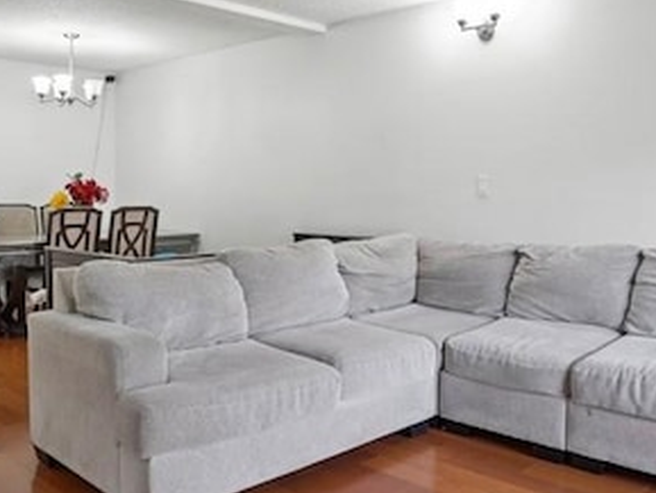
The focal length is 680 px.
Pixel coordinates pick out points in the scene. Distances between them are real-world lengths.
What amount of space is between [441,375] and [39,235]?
177 inches

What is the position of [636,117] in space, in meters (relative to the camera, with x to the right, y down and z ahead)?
(1.69, -0.71, 3.59)

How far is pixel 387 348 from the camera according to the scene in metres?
3.08

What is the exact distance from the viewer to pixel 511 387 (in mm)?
3031

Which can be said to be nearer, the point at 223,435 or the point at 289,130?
the point at 223,435

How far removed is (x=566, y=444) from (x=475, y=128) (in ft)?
7.07

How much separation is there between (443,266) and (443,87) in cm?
127

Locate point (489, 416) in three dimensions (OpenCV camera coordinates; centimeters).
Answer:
(75, 78, 315)

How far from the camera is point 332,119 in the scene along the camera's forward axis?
5.22 metres

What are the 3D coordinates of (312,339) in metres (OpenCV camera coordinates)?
(-0.07, 0.42, 3.17)

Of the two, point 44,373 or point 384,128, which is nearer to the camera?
point 44,373

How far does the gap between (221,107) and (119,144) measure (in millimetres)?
1907

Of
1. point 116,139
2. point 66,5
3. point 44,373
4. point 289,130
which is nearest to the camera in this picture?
point 44,373

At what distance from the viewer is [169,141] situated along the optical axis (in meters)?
6.83

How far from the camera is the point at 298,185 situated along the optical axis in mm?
5536

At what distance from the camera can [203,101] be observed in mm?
6407

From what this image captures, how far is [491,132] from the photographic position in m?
4.24

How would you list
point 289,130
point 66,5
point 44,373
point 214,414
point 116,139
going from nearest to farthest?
point 214,414 < point 44,373 < point 66,5 < point 289,130 < point 116,139

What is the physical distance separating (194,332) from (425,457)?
1.16 m

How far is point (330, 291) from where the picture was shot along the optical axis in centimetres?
361

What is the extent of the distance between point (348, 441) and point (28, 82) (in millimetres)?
5564

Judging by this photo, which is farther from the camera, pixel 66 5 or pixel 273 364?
pixel 66 5

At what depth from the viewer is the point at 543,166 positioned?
400 cm
